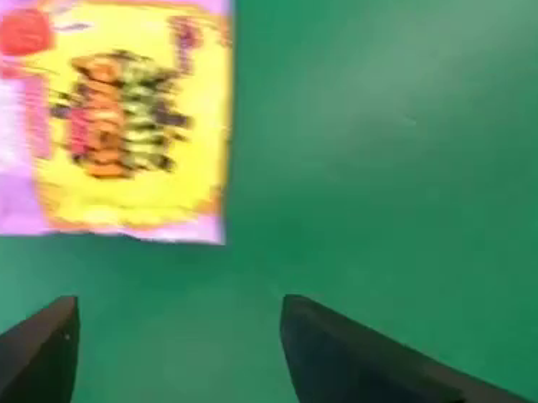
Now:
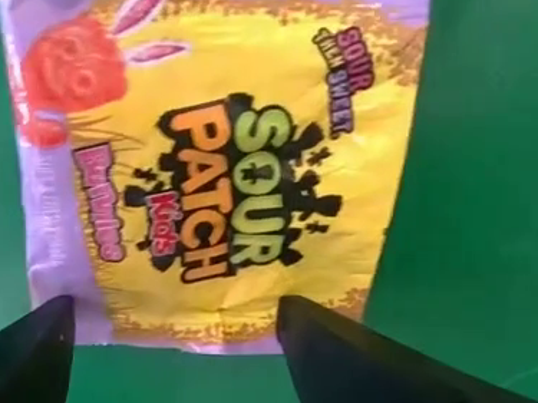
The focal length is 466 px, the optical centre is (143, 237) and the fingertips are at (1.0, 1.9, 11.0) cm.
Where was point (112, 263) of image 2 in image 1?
[45, 160]
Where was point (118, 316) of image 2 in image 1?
[46, 203]
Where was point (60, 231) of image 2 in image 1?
[11, 134]
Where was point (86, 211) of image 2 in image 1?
[28, 120]
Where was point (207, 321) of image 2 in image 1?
[116, 215]
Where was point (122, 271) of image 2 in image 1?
[52, 167]
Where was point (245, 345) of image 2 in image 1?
[147, 232]
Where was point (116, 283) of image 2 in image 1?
[48, 177]
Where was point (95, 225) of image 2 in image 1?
[33, 130]
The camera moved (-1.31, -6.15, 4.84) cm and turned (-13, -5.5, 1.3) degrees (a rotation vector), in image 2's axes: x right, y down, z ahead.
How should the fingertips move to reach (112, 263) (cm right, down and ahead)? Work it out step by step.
Match in image 1: (45, 160)
Lens distortion: small
Corrected for the turn = (45, 160) rotated by (13, 5.5, -1.3) degrees = (83, 49)
Disparity in y = 49 - 263 = -214 px
Pixels from centre = 49 - 237 = -188 px
Depth = (focal length × move down - pixels from centre × move ahead) / disparity = (466 × (-6.15) - (-188) × 4.84) / (-214) = (-2865.9 - (-909.92)) / (-214) = -1955.98 / (-214) = 9.1 cm
Right of the camera = (x - centre x) × depth / focal length = (112 - 143) × 9.1 / 466 = -0.6 cm
Down from the camera = (y - centre y) × depth / focal length = (263 - 237) × 9.1 / 466 = 0.5 cm
From the fingertips = (right, down, depth) - fingertips = (-0.6, 0.5, 9.1) - (1.0, 1.9, 11.0) = (-1.6, -1.4, -1.9) cm
Between the fingers? no
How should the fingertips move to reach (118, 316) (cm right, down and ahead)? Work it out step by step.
Match in image 1: (46, 203)
Lens distortion: small
Corrected for the turn = (46, 203) rotated by (13, 5.5, -1.3) degrees = (87, 96)
Disparity in y = 96 - 316 = -220 px
Pixels from centre = 96 - 237 = -141 px
Depth = (focal length × move down - pixels from centre × move ahead) / disparity = (466 × (-6.15) - (-141) × 4.84) / (-220) = (-2865.9 - (-682.44)) / (-220) = -2183.46 / (-220) = 9.9 cm
Right of the camera = (x - centre x) × depth / focal length = (118 - 143) × 9.9 / 466 = -0.5 cm
Down from the camera = (y - centre y) × depth / focal length = (316 - 237) × 9.9 / 466 = 1.7 cm
From the fingertips = (right, down, depth) - fingertips = (-0.5, 1.7, 9.9) - (1.0, 1.9, 11.0) = (-1.5, -0.2, -1.1) cm
Between the fingers? yes
